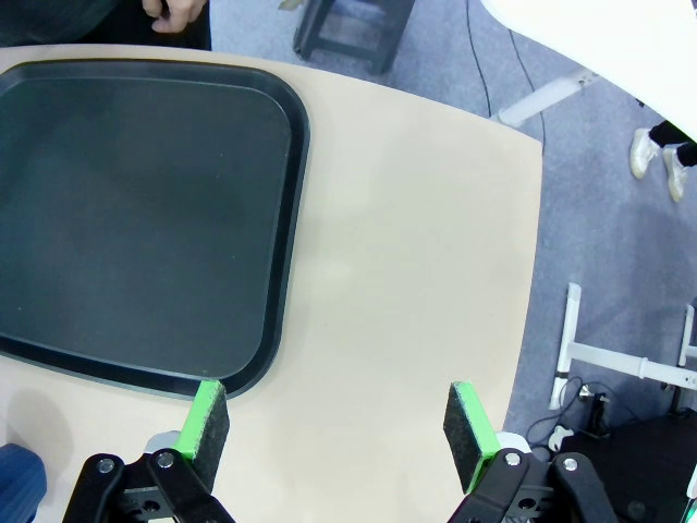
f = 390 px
**Question:** So how far away from us is the point at (293,335) in this picture? A rough figure will do. Don't use digits.
**Answer:** Thirty-one centimetres.

**Question:** I need the actual distance from the point at (474,34) to the point at (195,320), not the on-screen one. A rough figure will do. Don't use digits.
**Answer:** One hundred fifty-four centimetres.

**Question:** depth check: the point at (529,279) vs the point at (195,320), which is farther
**Answer:** The point at (529,279).

**Question:** Estimate the real-world distance between the point at (334,101) and the point at (123,148). A rough figure will do. Don't use digits.
**Answer:** Nineteen centimetres.

